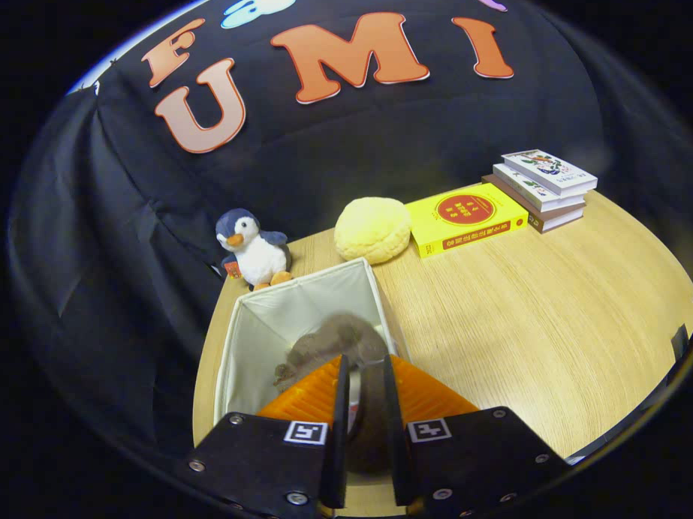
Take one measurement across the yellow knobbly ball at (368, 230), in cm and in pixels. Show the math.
Actual size ≈ 14.8 cm
Opposite edges: (334, 230), (410, 230)
Size in the image = 410 - 334 = 76 px
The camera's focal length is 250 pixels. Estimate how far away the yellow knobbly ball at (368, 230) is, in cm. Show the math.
Depth = focal length * actual size / size in the image = 250 * 14.8 / 76 = 48.7 cm
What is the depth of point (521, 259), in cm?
40.1
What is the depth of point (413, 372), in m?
0.113
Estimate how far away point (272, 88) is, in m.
0.451
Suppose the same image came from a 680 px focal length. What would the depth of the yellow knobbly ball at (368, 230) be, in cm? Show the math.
Depth = focal length * actual size / size in the image = 680 * 14.8 / 76 = 132.4 cm
